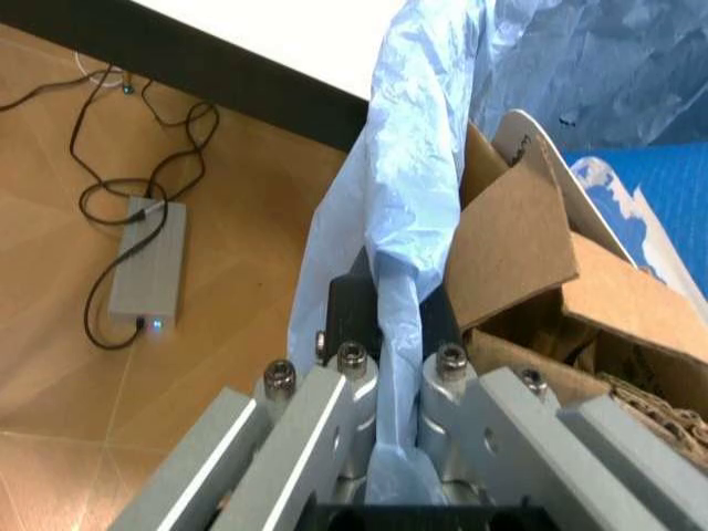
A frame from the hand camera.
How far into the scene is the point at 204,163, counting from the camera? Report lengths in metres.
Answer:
approx. 1.072 metres
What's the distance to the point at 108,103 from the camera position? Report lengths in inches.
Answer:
approx. 41.0 inches
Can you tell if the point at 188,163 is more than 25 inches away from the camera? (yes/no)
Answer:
yes
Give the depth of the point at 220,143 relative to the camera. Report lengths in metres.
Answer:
approx. 1.125 metres
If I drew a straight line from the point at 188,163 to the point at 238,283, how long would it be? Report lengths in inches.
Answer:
approx. 13.1 inches
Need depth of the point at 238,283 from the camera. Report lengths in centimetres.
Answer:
approx. 95.4 centimetres
